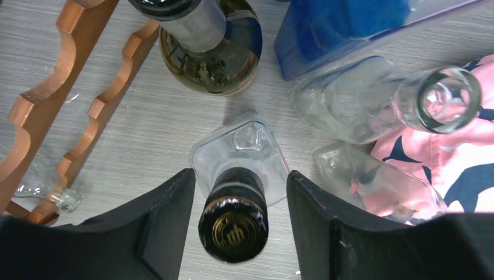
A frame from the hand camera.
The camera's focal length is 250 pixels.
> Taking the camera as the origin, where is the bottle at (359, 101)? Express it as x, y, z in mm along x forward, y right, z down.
[163, 75, -27]
